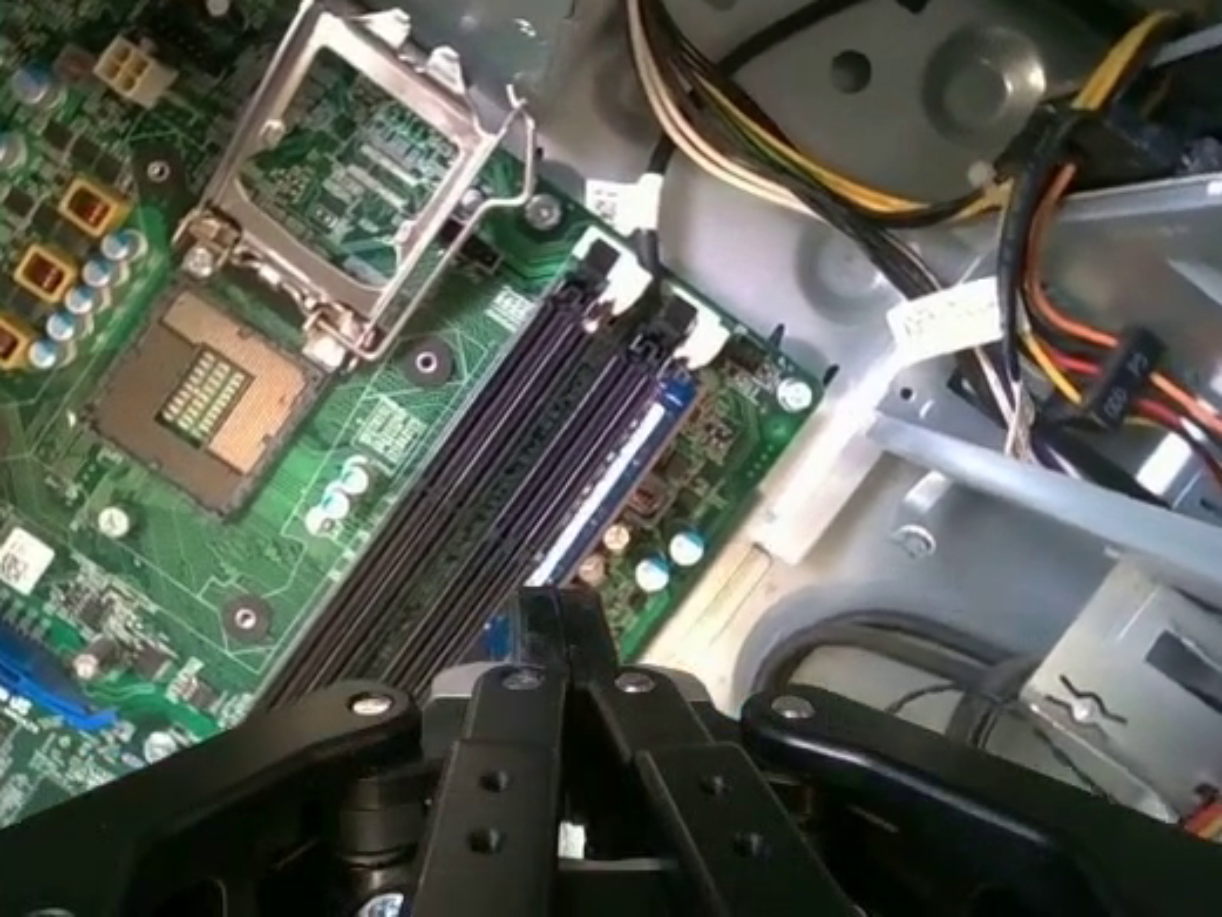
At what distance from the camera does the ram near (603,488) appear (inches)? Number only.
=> 7.5
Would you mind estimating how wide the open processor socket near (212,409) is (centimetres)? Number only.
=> 4.1
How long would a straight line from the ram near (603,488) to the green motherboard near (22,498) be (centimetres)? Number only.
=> 13.6
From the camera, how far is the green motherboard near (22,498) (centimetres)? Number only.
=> 21.6
